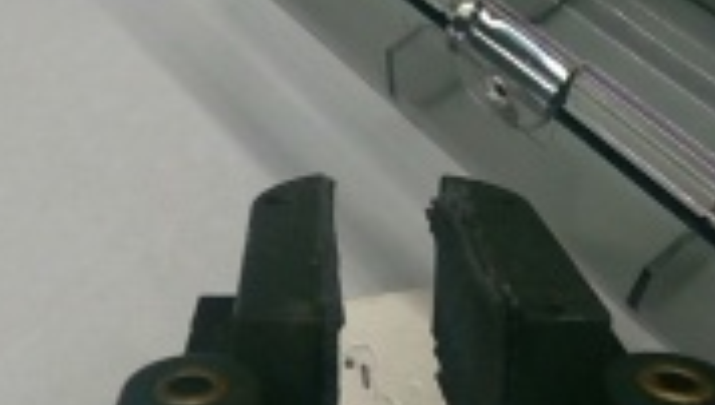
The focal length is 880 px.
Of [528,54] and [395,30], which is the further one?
[395,30]

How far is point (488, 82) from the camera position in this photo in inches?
5.34

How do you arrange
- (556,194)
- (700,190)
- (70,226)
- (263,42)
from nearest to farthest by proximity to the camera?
(700,190) < (556,194) < (70,226) < (263,42)

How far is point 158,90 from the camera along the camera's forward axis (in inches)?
7.53

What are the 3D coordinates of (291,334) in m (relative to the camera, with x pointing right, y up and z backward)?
(-0.006, -0.011, -0.075)

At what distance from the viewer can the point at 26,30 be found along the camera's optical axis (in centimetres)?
20.4

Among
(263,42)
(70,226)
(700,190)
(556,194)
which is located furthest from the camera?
(263,42)

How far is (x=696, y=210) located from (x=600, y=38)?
0.267 feet

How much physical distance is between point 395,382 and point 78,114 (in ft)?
0.307

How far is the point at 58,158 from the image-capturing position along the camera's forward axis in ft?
0.603

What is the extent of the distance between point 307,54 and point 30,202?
0.067m

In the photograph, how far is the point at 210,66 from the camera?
19.4 centimetres

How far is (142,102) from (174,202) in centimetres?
2.8

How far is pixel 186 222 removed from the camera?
17.4 cm

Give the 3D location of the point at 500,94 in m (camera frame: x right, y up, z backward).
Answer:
(0.022, 0.017, -0.135)

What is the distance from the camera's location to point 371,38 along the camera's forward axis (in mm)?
163

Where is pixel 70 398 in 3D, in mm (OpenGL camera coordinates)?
(-52, -36, -156)

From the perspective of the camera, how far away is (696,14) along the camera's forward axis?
18.8cm

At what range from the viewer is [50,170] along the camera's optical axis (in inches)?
7.18

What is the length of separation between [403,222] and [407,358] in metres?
0.030

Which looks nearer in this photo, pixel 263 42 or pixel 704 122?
pixel 704 122

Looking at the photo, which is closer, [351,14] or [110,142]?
[351,14]

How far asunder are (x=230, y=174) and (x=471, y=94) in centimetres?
5.9
